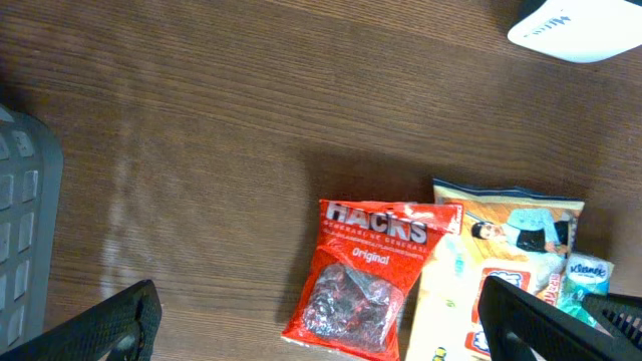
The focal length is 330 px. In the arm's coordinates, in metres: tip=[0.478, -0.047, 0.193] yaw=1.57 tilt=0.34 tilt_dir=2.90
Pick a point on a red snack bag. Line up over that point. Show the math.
Red snack bag: pixel (379, 236)
Where the gripper would land: (302, 190)
Gap right in the picture ≈ 0.065 m
Gap up in the picture ≈ -0.034 m
Picture right, in the arm's axes = (cos(yaw), sin(yaw)) = (cos(1.57), sin(1.57)) = (0.001, 1.000)
Picture up, in the arm's axes = (-sin(yaw), cos(yaw)) = (-1.000, 0.001)
Move = gap right × picture right + gap up × picture up = 0.065 × (0.001, 1.000) + (-0.034) × (-1.000, 0.001) = (0.034, 0.065) m
Target = tip + move = (0.478, -0.047) + (0.034, 0.065) = (0.512, 0.018) m
Length of the move = √(0.034² + 0.065²) = 0.073 m
Already lined up (within 0.02 m)? 0.073 ≥ 0.02, so no
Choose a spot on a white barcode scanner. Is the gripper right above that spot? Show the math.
White barcode scanner: pixel (580, 30)
Where the gripper would land: (302, 190)
Gap right in the picture ≈ 0.212 m
Gap up in the picture ≈ 0.131 m
Picture right, in the arm's axes = (cos(yaw), sin(yaw)) = (cos(1.57), sin(1.57)) = (0.001, 1.000)
Picture up, in the arm's axes = (-sin(yaw), cos(yaw)) = (-1.000, 0.001)
Move = gap right × picture right + gap up × picture up = 0.212 × (0.001, 1.000) + 0.131 × (-1.000, 0.001) = (-0.131, 0.212) m
Target = tip + move = (0.478, -0.047) + (-0.131, 0.212) = (0.347, 0.165) m
Length of the move = √((-0.131)² + 0.212²) = 0.249 m
Lined up (within 0.02 m)? 0.249 ≥ 0.02, so no
